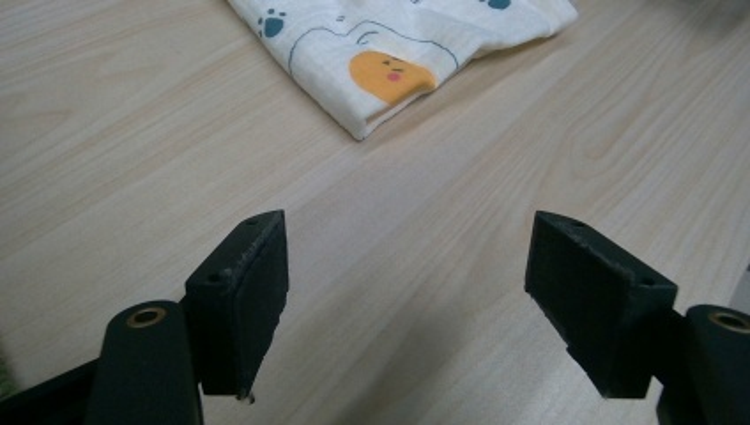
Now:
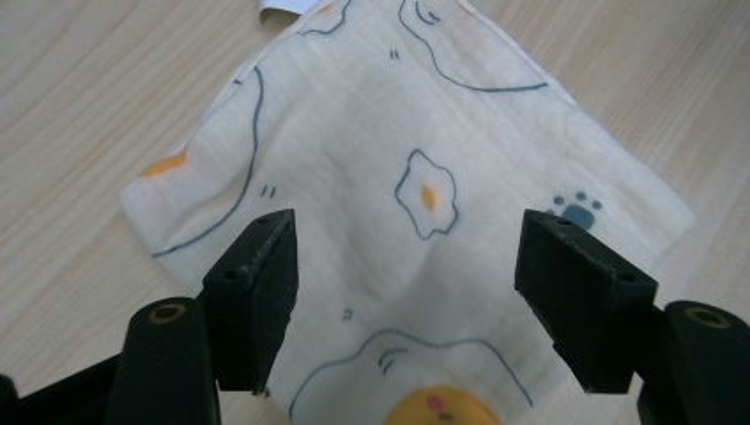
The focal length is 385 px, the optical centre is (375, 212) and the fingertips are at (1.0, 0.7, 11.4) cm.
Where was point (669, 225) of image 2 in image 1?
[557, 9]
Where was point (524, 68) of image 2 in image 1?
out of view
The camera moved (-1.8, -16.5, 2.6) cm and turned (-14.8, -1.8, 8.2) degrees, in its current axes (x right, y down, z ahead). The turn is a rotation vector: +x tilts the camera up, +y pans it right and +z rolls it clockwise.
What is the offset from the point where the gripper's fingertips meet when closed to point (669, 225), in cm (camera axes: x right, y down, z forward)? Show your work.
Same point in image 1: (557, 9)
Lens distortion: small
With the camera's turn undone = (557, 9) rotated by (14.8, 1.8, -8.2) degrees = (567, -181)
Parallax in y = -181 - 225 = -406 px
Pixels from centre = -181 - 212 = -393 px
Depth = (focal length * move down - pixels from centre * move ahead) / parallax = (385 * (-16.5) - (-393) * 2.6) / (-406) = (-6352.5 - (-1021.8)) / (-406) = -5330.7 / (-406) = 13.1 cm
Right of the camera = (x - centre x) * depth / focal length = (669 - 375) * 13.1 / 385 = 10.0 cm
Down from the camera = (y - centre y) * depth / focal length = (225 - 212) * 13.1 / 385 = 0.4 cm
From the fingertips = (right, down, depth) - fingertips = (10.0, 0.4, 13.1) - (1.0, 0.7, 11.4) = (9.0, -0.3, 1.7) cm
Between the fingers? no
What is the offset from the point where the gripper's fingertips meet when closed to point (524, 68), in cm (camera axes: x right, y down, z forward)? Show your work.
Same point in image 1: out of view, so can't triangulate
Depth ≈ 15.0 cm
Right of the camera = (x - centre x) * depth / focal length = (524 - 375) * 15.0 / 385 = 5.8 cm
Down from the camera = (y - centre y) * depth / focal length = (68 - 212) * 15.0 / 385 = -5.6 cm
From the fingertips = (right, down, depth) - fingertips = (5.8, -5.6, 15.0) - (1.0, 0.7, 11.4) = (4.8, -6.3, 3.6) cm
Between the fingers? no
